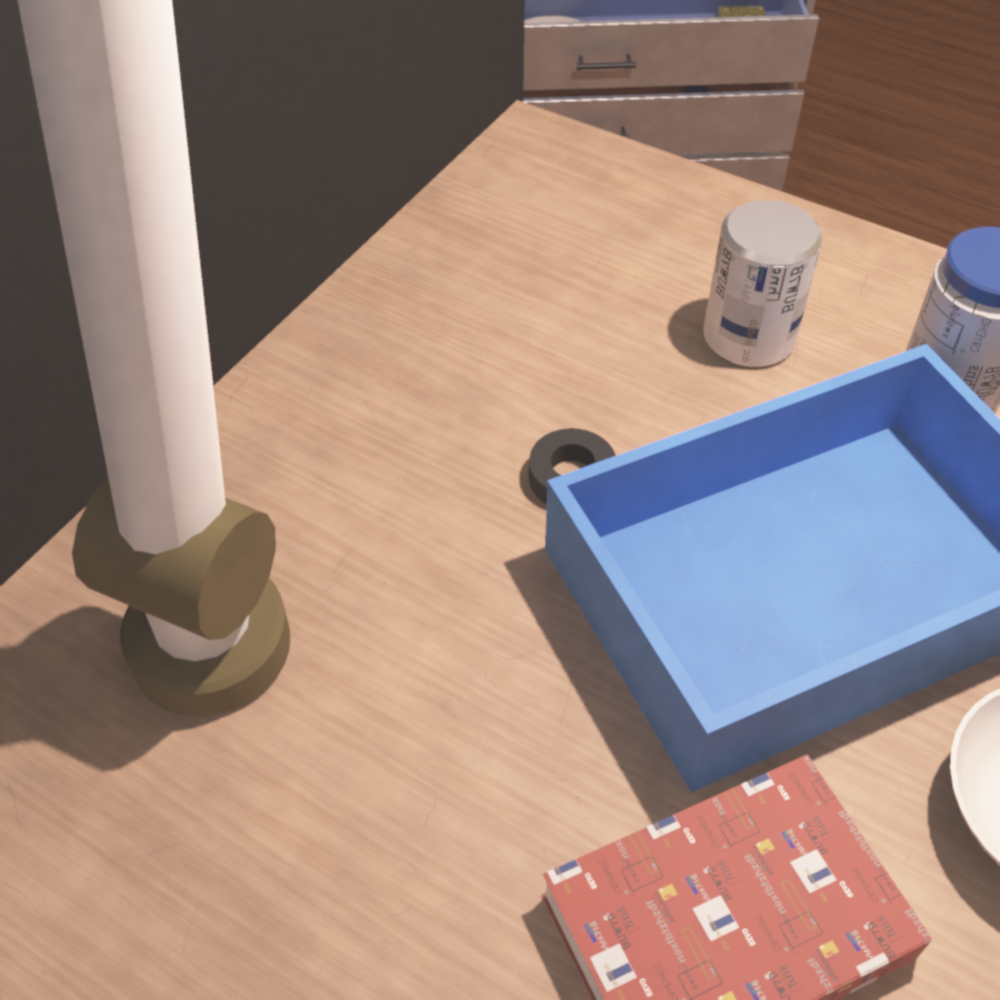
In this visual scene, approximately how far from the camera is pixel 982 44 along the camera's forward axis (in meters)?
2.866

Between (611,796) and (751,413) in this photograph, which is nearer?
(611,796)

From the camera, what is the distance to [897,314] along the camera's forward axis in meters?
0.982

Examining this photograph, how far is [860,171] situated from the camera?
2.555m

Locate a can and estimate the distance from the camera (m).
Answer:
(761, 282), 0.874 m

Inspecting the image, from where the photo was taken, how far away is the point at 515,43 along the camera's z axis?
1.126 meters

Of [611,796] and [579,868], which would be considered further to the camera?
[611,796]

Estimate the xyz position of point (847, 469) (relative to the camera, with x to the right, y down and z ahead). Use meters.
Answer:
(0.253, -0.022, 0.875)

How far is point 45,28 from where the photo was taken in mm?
471

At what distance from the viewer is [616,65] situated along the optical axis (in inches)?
84.43

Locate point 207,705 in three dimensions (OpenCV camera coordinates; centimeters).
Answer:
(-18.0, 12.7, 73.9)

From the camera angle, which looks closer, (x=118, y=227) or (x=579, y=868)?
(x=118, y=227)

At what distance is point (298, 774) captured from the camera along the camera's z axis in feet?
2.388

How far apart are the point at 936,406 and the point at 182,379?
53.4 cm

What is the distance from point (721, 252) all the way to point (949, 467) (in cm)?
22.7

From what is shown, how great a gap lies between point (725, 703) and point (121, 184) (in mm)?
468

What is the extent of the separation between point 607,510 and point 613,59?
1.585 m

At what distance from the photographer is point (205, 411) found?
24.36 inches
